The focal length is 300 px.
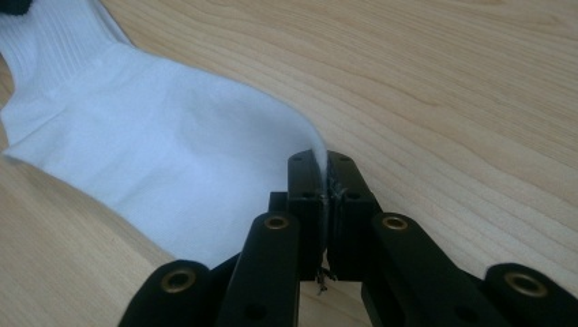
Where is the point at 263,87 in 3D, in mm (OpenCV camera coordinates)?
(-15, -46, 181)

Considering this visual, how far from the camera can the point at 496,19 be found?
18.9 centimetres

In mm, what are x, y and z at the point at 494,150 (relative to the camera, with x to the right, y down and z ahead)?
(109, -7, 156)

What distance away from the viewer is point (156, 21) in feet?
0.690

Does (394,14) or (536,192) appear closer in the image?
(536,192)

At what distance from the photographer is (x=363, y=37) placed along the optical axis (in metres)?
0.191

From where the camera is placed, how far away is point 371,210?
0.076m

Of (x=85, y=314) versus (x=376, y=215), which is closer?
(x=376, y=215)

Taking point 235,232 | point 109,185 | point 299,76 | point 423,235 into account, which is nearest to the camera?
point 423,235

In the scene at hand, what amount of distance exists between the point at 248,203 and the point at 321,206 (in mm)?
73

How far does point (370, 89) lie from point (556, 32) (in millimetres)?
123

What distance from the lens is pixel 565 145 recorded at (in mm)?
154

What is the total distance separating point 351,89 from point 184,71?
0.330 feet

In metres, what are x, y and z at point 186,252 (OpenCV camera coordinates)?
(-0.047, 0.041, 0.136)

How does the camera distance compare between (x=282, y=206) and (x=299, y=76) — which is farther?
(x=299, y=76)

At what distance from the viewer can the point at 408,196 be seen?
0.492 feet

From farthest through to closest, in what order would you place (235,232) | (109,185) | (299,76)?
(299,76) → (109,185) → (235,232)

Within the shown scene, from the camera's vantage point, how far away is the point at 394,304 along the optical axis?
0.062 meters

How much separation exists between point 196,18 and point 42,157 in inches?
5.15

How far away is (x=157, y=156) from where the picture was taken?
16.5 cm

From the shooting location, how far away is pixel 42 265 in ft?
0.490

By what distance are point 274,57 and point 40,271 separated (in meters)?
0.174

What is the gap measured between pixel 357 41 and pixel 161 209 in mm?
154
